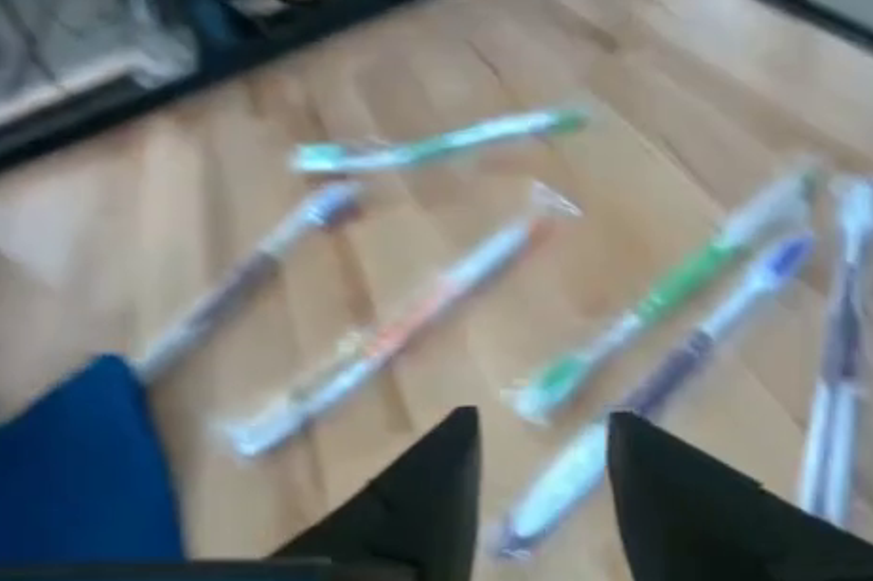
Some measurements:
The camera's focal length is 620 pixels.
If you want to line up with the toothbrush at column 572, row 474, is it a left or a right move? right
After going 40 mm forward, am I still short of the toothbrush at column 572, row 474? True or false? true
